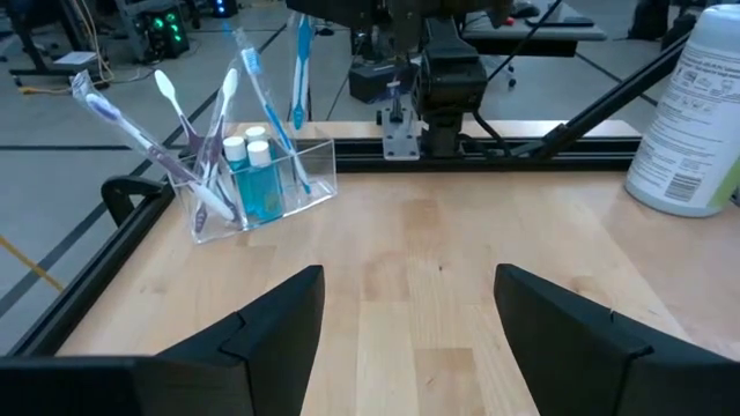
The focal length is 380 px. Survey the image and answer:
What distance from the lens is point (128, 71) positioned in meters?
3.739

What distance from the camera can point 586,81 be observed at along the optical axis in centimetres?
332.3

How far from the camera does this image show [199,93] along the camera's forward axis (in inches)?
127.15

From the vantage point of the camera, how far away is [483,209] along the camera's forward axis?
1.507ft

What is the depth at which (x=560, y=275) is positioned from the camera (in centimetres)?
37.1

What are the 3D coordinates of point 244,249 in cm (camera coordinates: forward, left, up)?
(40.9, 14.1, -4.1)

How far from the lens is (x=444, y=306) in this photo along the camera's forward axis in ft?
1.126

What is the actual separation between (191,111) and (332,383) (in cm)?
308.6

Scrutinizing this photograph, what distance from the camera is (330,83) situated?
3167mm

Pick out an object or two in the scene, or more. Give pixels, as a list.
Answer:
- clear cup (268,184)

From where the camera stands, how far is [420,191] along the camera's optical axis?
1.622ft

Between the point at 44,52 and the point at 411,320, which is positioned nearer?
the point at 411,320

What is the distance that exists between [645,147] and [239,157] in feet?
1.575

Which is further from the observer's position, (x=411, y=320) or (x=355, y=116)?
(x=355, y=116)

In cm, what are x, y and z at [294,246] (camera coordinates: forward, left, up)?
(41.2, 8.7, -3.8)

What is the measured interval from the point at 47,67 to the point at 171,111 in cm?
156.8

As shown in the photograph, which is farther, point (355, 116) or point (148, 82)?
point (148, 82)

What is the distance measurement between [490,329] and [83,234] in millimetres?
2001
